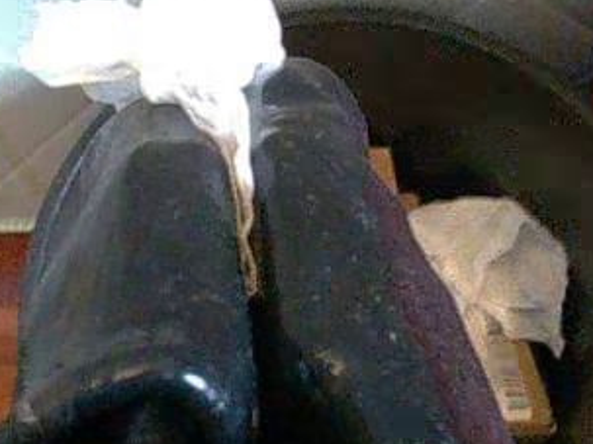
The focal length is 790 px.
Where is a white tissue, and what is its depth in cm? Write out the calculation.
Location: (494, 257)
Edge pixels: (462, 197), (552, 351)
Apparent size = sqrt((552 - 462)**2 + (351 - 197)**2) = 178 px
Real size ~ 10.0 cm
Depth = focal length * real size / apparent size = 790 * 10.0 / 178 = 44.4 cm
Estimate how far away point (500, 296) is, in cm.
44.9
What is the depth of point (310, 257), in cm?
6.0
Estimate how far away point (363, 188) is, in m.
0.067
